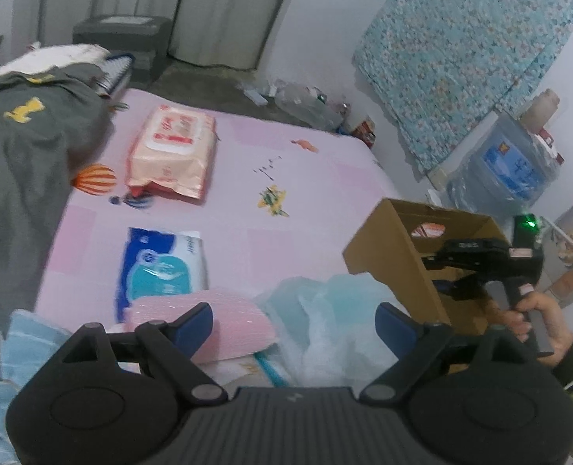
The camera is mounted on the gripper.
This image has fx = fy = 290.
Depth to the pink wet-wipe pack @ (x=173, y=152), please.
The pink wet-wipe pack @ (x=173, y=152) sits about 37 cm away.
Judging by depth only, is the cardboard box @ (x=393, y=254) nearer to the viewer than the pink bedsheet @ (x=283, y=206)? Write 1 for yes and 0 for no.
1
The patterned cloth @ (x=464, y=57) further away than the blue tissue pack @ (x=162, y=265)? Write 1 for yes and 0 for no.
1
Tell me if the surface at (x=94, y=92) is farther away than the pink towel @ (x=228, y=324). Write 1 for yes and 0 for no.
1
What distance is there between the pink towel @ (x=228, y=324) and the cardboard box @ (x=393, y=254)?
I'd say 21 cm.
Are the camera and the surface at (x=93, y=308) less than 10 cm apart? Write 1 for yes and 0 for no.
0
